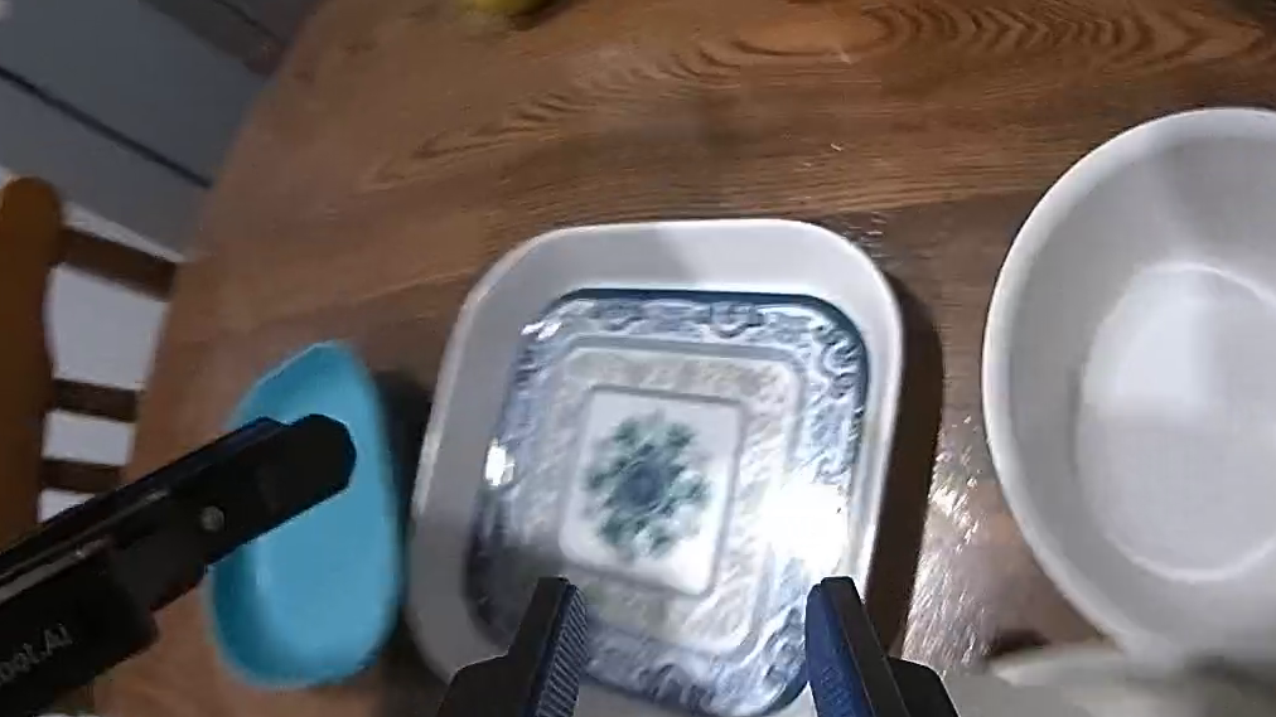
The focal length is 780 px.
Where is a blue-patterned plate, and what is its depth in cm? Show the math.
Pixel: (675, 449)
Endpoints: (629, 692), (709, 292)
Apparent size = sqrt((709 - 629)**2 + (692 - 292)**2) = 408 px
Real size ~ 11.9 cm
Depth = focal length * real size / apparent size = 780 * 11.9 / 408 = 22.8 cm
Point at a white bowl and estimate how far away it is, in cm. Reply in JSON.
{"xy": [1250, 392], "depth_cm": 15.3}
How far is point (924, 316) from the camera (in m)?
0.202
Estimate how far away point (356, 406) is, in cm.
27.8
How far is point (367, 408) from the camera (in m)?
0.266
